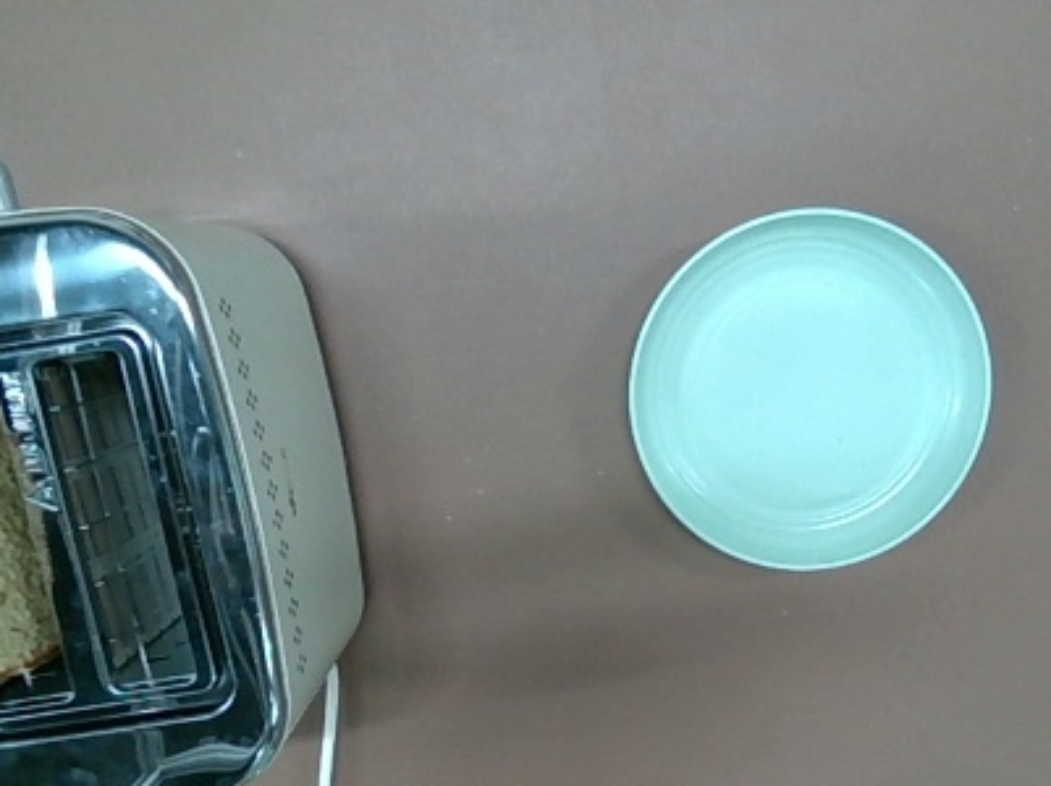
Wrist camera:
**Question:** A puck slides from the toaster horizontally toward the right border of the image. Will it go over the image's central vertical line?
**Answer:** yes

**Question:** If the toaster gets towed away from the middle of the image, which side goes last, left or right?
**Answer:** right

